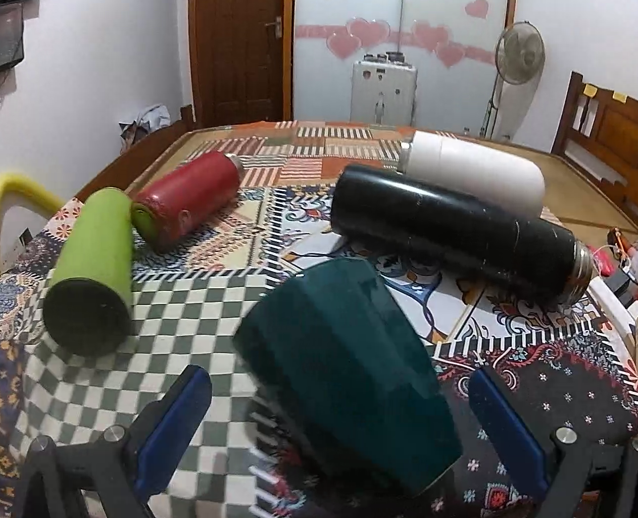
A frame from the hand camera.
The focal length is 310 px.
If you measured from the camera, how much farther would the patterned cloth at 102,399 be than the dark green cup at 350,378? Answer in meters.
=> approximately 0.05 m
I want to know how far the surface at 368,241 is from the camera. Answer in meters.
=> approximately 0.24 m
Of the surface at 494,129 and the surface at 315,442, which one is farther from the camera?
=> the surface at 494,129
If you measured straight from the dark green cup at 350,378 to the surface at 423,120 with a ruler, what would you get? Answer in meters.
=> approximately 2.27 m
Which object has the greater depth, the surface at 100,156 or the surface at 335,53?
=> the surface at 335,53
